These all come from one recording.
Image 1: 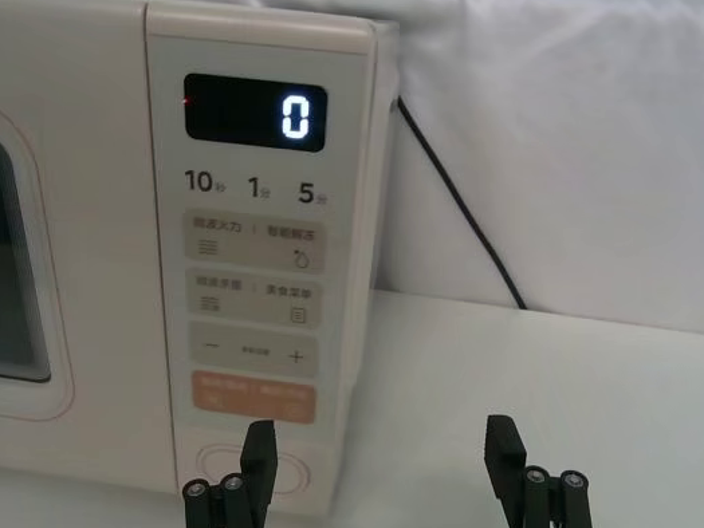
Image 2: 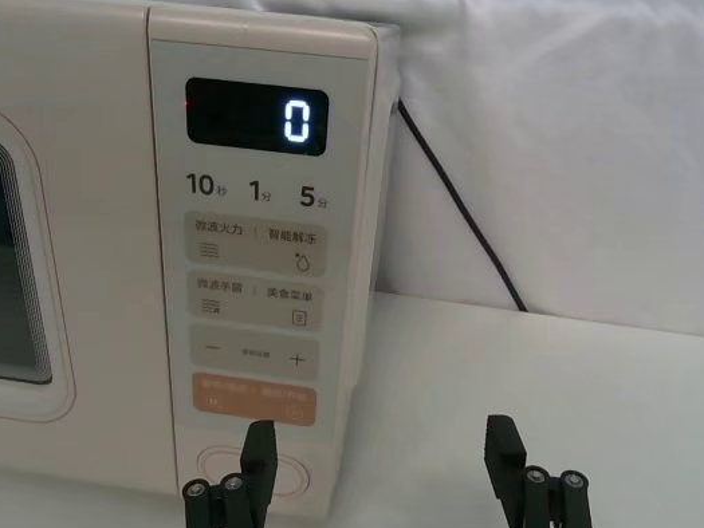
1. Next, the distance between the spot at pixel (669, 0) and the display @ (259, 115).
approximately 38.3 centimetres
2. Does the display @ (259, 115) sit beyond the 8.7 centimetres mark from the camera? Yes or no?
yes
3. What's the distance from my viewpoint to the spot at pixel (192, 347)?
approximately 23.8 centimetres
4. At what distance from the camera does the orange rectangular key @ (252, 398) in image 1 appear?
approximately 24.6 centimetres
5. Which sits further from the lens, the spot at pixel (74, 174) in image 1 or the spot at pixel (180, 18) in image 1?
the spot at pixel (74, 174) in image 1
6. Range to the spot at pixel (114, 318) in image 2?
approximately 23.7 centimetres
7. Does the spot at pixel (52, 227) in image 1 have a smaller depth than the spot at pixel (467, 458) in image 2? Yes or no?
yes
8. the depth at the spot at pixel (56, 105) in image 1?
approximately 19.8 centimetres
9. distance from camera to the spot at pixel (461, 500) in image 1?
approximately 31.6 centimetres
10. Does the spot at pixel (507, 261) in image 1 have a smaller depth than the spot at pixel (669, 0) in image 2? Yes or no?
no
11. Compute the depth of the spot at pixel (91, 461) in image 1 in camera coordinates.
approximately 27.9 centimetres
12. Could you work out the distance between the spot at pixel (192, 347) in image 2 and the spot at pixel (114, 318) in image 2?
approximately 3.7 centimetres
